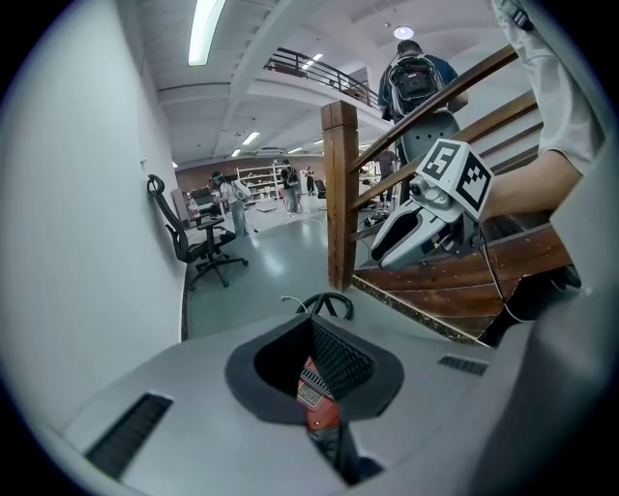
[request] point x=180, y=183 further than 200 centimetres from cam
Answer in JSON.
[reply] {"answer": true}
[request] point x=360, y=224 further than 300 centimetres from cam
Answer in JSON.
[reply] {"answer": false}
[request] point x=234, y=215 further than 200 centimetres from cam
Answer in JSON.
[reply] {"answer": true}
